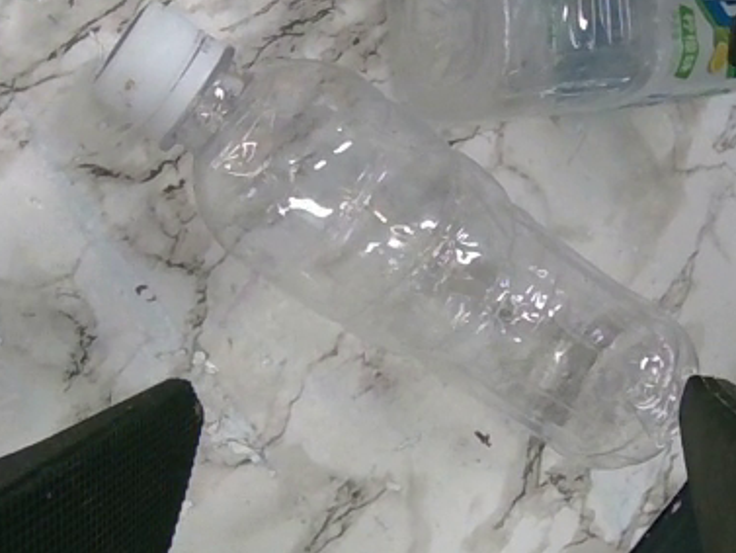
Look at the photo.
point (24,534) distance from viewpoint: 9.6 centimetres
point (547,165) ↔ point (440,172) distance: 6.7 centimetres
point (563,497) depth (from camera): 33.4 centimetres
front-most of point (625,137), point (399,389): point (399,389)
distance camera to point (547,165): 33.2 centimetres
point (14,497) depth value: 9.6 centimetres
